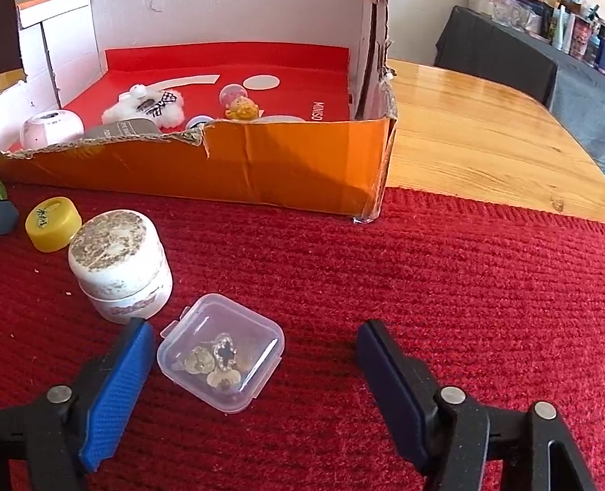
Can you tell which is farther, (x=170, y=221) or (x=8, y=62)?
(x=8, y=62)

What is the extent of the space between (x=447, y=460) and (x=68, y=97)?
14.58 inches

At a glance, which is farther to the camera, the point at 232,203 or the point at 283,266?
the point at 232,203

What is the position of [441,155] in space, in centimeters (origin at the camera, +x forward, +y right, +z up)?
(23.3, 10.2, 6.3)

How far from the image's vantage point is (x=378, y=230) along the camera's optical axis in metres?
0.162

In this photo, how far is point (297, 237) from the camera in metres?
0.155

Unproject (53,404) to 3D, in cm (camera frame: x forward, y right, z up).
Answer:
(5.8, -5.5, -3.7)

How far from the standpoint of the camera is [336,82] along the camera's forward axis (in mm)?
287

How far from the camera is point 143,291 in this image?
111mm

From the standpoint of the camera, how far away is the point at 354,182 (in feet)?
0.485

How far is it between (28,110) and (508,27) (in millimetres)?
1178

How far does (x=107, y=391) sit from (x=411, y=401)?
0.241 feet

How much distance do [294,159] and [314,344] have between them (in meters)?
0.071

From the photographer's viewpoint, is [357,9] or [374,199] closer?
[374,199]

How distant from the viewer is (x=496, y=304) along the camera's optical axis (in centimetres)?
13.9

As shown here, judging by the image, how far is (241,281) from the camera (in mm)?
138

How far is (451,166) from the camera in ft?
0.734
